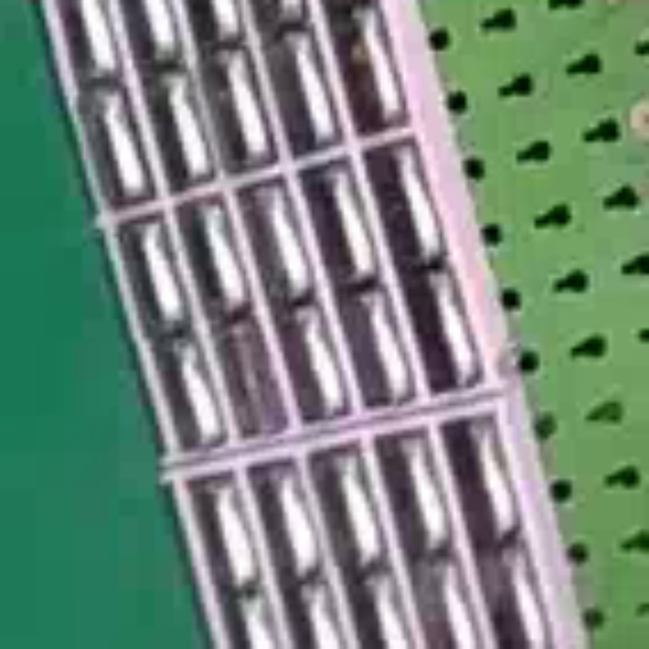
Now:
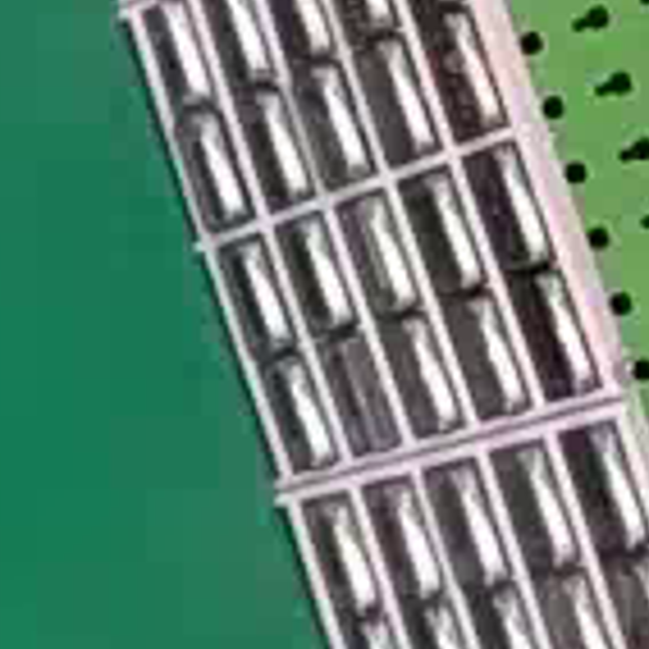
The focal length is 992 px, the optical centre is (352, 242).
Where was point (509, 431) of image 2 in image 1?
[393, 420]
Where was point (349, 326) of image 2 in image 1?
[243, 311]
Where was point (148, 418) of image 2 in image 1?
[36, 393]
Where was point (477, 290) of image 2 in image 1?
[370, 282]
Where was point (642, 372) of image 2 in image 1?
[527, 364]
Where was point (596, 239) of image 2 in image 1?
[490, 236]
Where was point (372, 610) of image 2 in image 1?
[250, 585]
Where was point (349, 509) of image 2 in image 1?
[233, 489]
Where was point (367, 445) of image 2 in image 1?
[255, 427]
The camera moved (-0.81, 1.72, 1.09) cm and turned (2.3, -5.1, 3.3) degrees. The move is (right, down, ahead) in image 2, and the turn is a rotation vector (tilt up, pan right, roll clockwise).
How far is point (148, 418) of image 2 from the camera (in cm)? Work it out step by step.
In image 1: (36, 393)
Lens distortion: small
Without the rotation = (36, 393) rotated by (-2.3, 5.1, -3.3) degrees = (139, 445)
Parallax in y = 445 - 418 = 27 px
Pixels from centre = 445 - 242 = 203 px
Depth = (focal length · move down - pixels from centre · move ahead) / parallax = (992 · 1.72 - 203 · 1.09) / 27 = (1706.24 - 221.27) / 27 = 1484.97 / 27 = 55.0 cm
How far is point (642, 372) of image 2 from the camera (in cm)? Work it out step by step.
In image 1: (527, 364)
Lens distortion: small
Without the rotation = (527, 364) rotated by (-2.3, 5.1, -3.3) degrees = (629, 394)
Parallax in y = 394 - 372 = 22 px
Pixels from centre = 394 - 242 = 152 px
Depth = (focal length · move down - pixels from centre · move ahead) / parallax = (992 · 1.72 - 152 · 1.09) / 22 = (1706.24 - 165.68) / 22 = 1540.56 / 22 = 70.0 cm
